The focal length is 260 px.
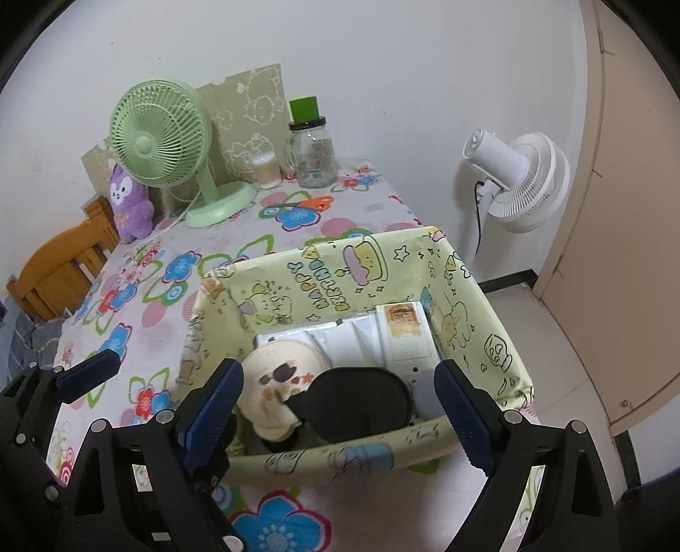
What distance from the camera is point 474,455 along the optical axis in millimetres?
66

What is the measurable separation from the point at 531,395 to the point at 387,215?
346 millimetres

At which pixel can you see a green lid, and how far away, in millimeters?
[304, 110], 389 millimeters

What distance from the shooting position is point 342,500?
0.152 meters

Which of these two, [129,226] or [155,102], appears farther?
[129,226]

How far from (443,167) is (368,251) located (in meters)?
0.615

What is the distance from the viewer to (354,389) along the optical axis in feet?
0.532

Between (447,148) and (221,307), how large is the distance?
703 mm

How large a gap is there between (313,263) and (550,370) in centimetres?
119.6

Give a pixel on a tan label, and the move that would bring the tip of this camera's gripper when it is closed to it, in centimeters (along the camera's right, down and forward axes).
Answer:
(404, 331), offset (5.5, -0.2, 8.8)

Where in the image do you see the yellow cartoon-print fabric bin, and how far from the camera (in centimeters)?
[323,276], 21.4 centimeters

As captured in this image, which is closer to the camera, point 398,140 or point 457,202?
point 398,140

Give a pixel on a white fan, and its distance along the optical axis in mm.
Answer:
(523, 178), 467 mm

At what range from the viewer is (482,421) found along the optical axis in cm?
6.6

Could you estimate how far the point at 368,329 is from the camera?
24.5cm

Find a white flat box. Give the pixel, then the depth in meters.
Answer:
(336,340), 0.201 meters

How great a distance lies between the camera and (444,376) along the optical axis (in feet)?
0.319

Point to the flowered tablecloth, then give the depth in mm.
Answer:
(340,200), 450 mm

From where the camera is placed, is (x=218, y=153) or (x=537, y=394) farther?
(x=537, y=394)

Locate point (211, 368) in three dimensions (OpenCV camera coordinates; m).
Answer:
(-0.088, 0.054, 0.161)

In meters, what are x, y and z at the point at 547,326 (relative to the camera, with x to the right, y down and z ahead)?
(1.016, 0.174, 0.965)

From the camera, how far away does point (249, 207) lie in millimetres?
492

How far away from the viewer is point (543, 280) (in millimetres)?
1005
